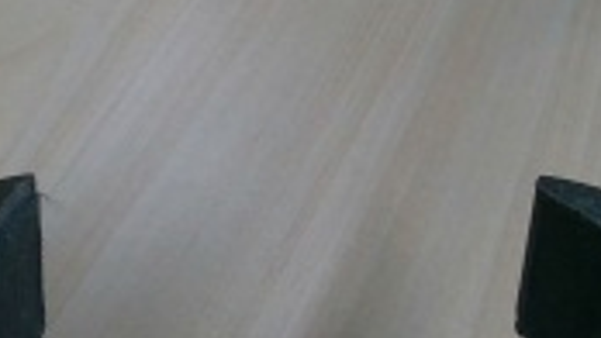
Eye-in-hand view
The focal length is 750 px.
Measured from the camera, the spot at pixel [426, 112] is 8.1in away.
The scene depth at the spot at pixel [354, 153] is 7.7in.
The distance from the spot at pixel [354, 153] to the spot at pixel [236, 22] is 2.2in.
The straight-line distance between the spot at pixel [381, 143] and the spot at pixel [426, 112] is 0.7in.
